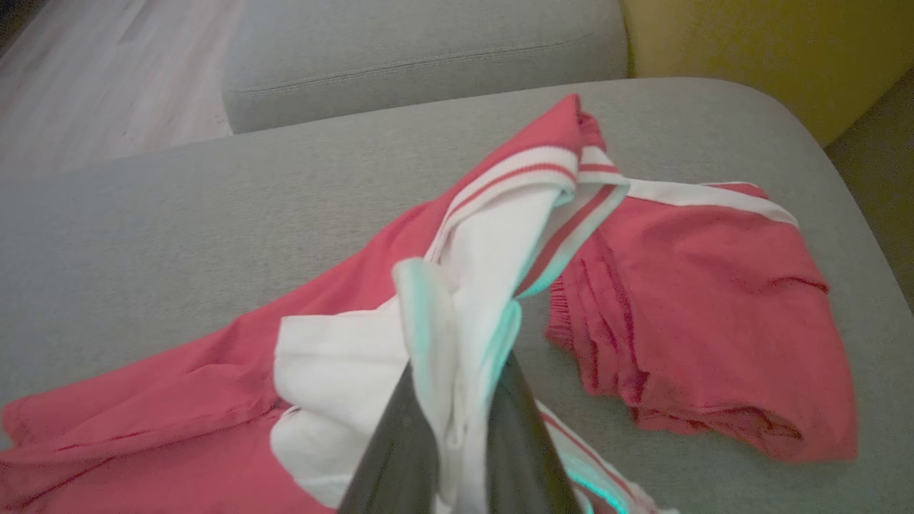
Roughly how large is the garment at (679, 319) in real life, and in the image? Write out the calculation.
Physical size: about 14.0 cm
Edge pixels: (550, 316), (834, 324)
Size in the image = sqrt((834 - 550)^2 + (324 - 316)^2) = 284 px
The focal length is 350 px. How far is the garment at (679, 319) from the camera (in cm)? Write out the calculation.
Distance = focal length * physical size / size in the image = 350 * 14.0 / 284 = 17.3 cm
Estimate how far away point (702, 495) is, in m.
0.176
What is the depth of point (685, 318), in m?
0.165
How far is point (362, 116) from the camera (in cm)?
34.0
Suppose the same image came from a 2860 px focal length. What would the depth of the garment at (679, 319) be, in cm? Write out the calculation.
Distance = focal length * physical size / size in the image = 2860 * 14.0 / 284 = 141.0 cm
